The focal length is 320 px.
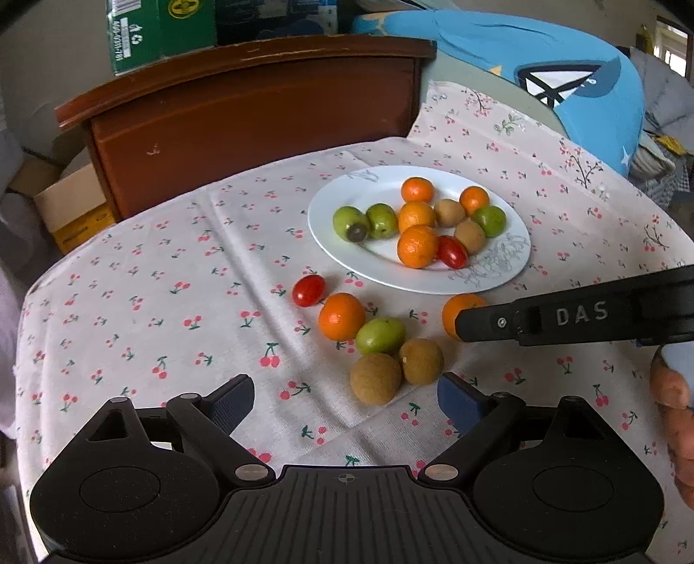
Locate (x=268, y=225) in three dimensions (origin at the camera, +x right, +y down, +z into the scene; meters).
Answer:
(-0.075, -0.070, 0.291)

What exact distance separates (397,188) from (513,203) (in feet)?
0.466

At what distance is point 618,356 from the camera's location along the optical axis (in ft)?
0.588

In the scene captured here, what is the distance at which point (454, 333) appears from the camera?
190 millimetres

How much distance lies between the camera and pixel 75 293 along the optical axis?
0.231 meters

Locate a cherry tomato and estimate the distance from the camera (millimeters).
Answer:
[308,290], 216 millimeters

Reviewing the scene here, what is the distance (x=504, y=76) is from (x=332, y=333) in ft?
1.224

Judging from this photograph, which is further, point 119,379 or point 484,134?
point 484,134

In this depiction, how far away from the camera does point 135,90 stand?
21.7 cm

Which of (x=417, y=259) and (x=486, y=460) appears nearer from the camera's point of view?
(x=486, y=460)

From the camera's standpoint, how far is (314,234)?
0.255 metres

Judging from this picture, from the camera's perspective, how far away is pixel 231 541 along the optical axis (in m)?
0.040

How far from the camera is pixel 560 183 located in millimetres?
302

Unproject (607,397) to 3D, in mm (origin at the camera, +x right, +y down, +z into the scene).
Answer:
(175, 66, 159)

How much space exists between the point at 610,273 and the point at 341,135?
14.72 inches

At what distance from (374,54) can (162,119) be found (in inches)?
10.57

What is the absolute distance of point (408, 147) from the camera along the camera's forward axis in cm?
42.6

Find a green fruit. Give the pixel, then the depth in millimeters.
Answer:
(381, 335), 182 millimeters
